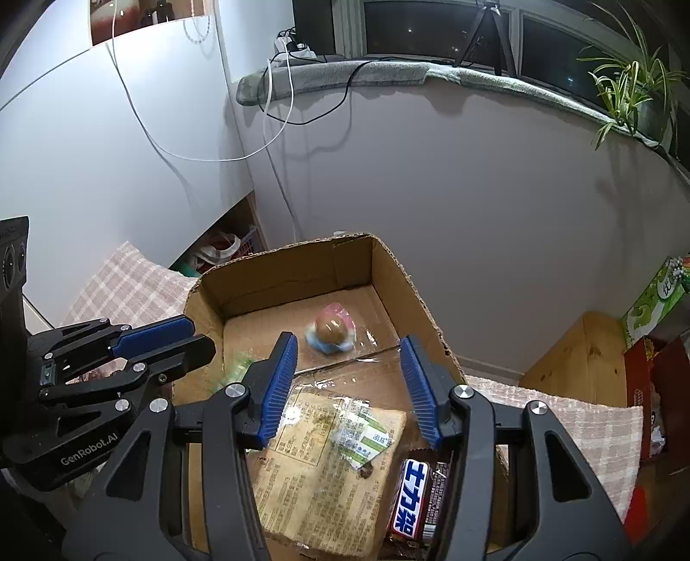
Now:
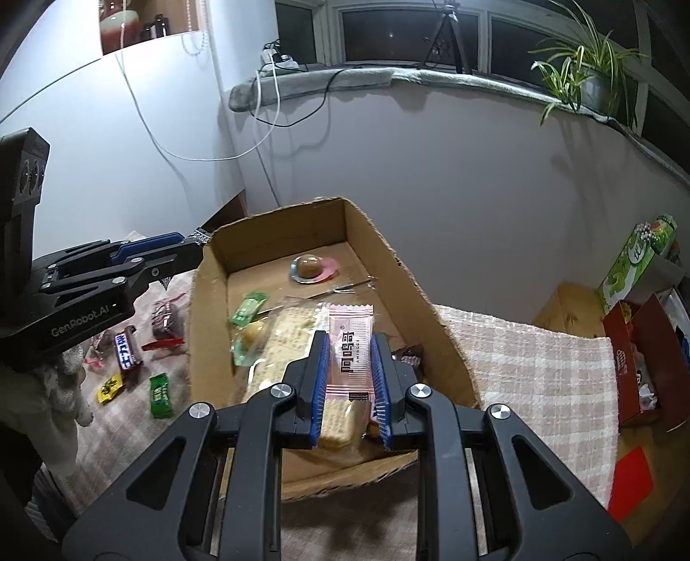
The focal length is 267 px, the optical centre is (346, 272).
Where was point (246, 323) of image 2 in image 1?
hidden
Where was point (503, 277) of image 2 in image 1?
[529, 302]
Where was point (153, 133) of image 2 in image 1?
[149, 130]
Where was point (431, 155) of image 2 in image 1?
[465, 167]
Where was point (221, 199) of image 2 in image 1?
[228, 201]
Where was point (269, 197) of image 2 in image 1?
[280, 202]
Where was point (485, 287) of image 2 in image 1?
[509, 310]
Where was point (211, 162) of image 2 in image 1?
[216, 161]
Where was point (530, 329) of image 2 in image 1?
[571, 404]
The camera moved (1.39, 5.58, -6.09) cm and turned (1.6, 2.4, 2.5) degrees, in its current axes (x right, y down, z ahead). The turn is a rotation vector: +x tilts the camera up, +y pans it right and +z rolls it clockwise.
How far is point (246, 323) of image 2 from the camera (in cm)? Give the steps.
In image 1: hidden, so can't triangulate
Depth by eye: about 23.6 cm
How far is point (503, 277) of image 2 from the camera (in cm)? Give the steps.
In image 1: (529, 302)
Lens distortion: too large to triangulate
Depth by eye: about 61.5 cm
